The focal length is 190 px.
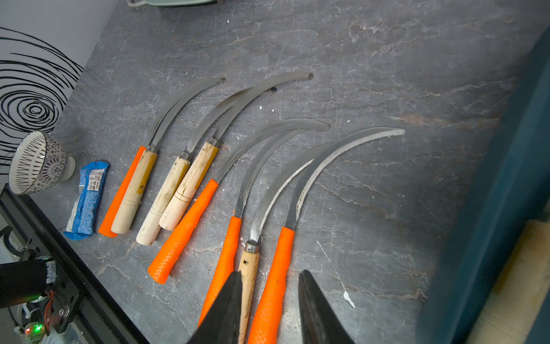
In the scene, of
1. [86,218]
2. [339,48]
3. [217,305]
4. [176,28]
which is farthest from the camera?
[176,28]

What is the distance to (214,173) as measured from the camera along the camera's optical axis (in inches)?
11.08

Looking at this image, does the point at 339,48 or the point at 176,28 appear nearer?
the point at 339,48

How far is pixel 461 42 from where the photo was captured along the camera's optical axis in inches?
8.24

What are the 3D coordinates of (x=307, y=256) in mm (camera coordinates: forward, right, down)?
(218, 42, 90)

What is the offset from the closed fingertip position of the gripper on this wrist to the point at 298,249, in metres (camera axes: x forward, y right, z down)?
(0.128, 0.032, 0.033)

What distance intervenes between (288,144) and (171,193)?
0.181 metres

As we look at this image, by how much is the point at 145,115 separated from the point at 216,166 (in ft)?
0.635

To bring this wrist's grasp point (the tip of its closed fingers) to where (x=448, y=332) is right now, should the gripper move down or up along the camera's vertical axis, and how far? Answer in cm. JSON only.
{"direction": "down", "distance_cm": 3.8}

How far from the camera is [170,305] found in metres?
0.263

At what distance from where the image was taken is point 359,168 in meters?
0.218

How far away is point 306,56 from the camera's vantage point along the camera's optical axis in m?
0.270

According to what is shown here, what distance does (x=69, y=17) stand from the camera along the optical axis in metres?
0.472

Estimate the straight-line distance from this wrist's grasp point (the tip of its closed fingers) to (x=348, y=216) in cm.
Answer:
14.5

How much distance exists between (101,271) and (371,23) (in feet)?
1.744

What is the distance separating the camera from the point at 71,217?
350 mm

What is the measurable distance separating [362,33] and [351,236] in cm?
23.9

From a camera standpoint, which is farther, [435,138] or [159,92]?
[159,92]

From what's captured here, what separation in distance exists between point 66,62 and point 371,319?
79.5 centimetres

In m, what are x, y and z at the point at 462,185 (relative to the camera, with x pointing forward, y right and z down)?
(0.184, 0.184, 0.012)

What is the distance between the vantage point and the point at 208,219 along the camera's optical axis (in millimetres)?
270

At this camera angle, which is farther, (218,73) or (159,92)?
(159,92)

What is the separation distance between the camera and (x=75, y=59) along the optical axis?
1.650ft

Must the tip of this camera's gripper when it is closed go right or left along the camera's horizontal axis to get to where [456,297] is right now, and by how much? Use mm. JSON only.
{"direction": "right", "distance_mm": 112}

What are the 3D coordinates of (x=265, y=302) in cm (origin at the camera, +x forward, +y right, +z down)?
(21.0, -0.5, 13.3)

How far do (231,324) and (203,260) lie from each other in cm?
21.1

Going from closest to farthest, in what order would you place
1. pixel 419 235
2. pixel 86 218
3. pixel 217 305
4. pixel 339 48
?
pixel 217 305 → pixel 419 235 → pixel 339 48 → pixel 86 218
